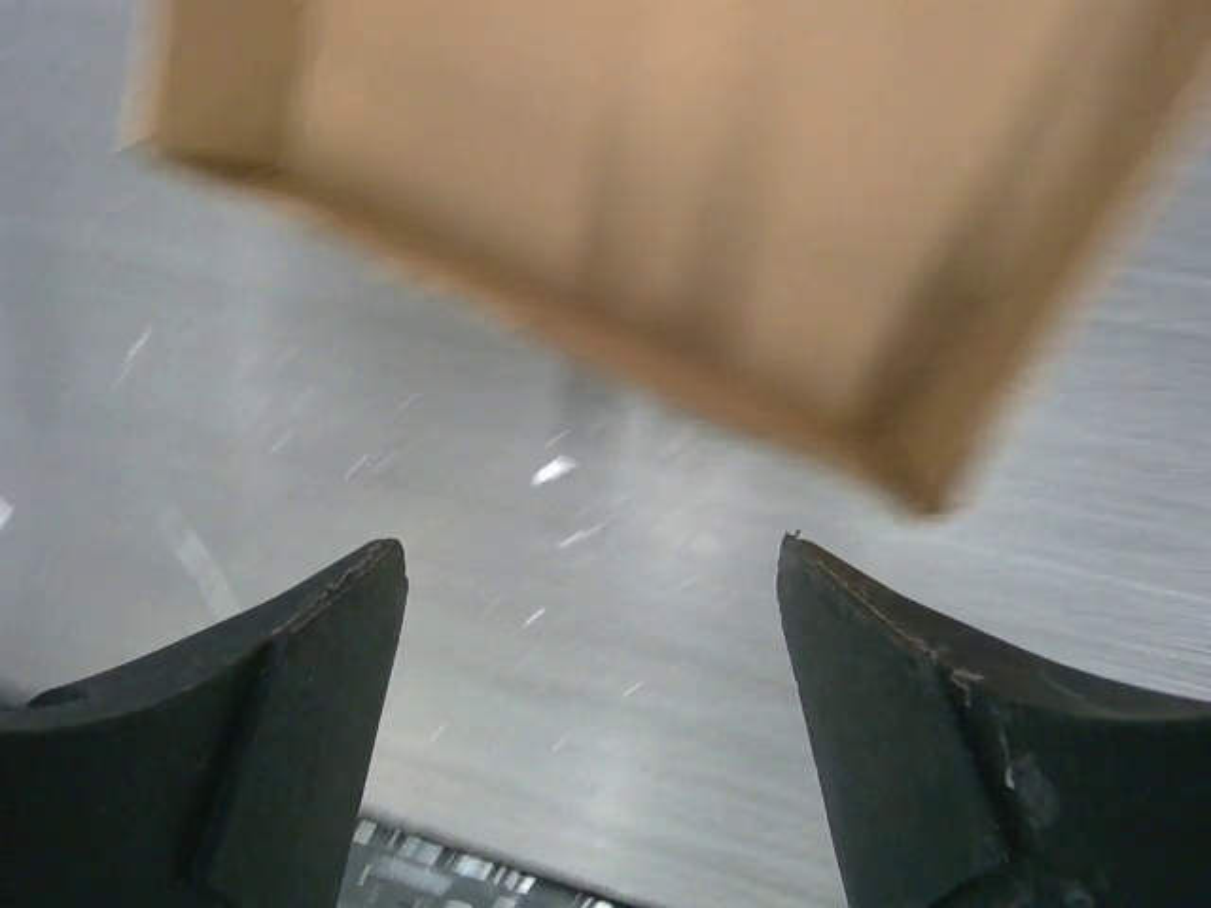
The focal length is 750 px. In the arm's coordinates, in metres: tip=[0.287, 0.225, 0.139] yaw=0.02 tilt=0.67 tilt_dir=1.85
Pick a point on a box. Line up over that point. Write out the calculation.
Box: pixel (818, 218)
Where the gripper would land: (660, 433)
Error right in the picture ≈ 0.050 m
Error up in the picture ≈ 0.074 m
Picture right, in the arm's axes = (cos(yaw), sin(yaw)) = (cos(0.02), sin(0.02)) = (1.000, 0.020)
Picture up, in the arm's axes = (-sin(yaw), cos(yaw)) = (-0.020, 1.000)
Move = error right × picture right + error up × picture up = 0.050 × (1.000, 0.020) + 0.074 × (-0.020, 1.000) = (0.049, 0.075) m
New position = tip + move = (0.287, 0.225) + (0.049, 0.075) = (0.336, 0.300) m
Length of the move = √(0.049² + 0.075²) = 0.090 m
Lined up to begin with (within 0.02 m)? 0.090 ≥ 0.02, so no
